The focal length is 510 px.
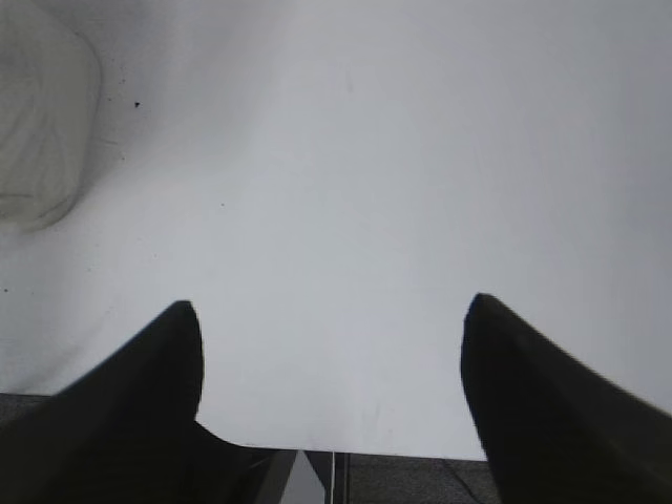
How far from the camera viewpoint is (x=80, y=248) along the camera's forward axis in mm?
349

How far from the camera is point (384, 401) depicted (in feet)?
1.075

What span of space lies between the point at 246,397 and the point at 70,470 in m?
0.283

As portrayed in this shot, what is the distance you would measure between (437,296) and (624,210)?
125 millimetres

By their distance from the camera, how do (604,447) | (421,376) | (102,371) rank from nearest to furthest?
(604,447), (102,371), (421,376)

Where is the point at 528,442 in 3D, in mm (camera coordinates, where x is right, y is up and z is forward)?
(32, -35, 88)

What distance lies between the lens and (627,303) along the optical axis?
317 millimetres

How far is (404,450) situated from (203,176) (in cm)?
21.9

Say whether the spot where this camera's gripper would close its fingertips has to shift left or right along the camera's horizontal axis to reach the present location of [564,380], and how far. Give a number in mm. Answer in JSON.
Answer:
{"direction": "right", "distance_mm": 37}

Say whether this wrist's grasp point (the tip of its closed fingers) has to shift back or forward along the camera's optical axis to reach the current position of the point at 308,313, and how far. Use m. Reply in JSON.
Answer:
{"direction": "forward", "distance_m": 0.213}

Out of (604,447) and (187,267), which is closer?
(604,447)

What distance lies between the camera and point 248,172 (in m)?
0.341

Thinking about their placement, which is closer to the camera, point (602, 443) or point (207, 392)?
point (602, 443)

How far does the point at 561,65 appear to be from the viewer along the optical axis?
0.325 m

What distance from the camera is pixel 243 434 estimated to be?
33.4 centimetres

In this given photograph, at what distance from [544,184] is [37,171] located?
0.298 m

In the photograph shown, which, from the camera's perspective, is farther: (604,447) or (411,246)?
(411,246)

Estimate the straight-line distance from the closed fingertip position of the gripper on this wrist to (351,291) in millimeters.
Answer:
212

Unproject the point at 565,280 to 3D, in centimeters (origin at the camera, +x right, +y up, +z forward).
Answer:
(14.1, -3.0, 32.1)

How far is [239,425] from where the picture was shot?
1.099 ft

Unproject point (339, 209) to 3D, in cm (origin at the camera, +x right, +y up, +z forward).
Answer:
(0.1, 1.5, 33.5)

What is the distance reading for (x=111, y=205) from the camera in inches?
13.71

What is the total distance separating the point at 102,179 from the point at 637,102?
347 mm

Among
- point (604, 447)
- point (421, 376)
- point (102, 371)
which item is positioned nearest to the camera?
point (604, 447)

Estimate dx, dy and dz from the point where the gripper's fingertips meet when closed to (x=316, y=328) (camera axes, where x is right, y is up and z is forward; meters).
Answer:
(-0.013, -0.036, 0.212)

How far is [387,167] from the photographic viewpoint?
1.093 feet

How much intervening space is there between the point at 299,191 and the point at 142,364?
0.253 m
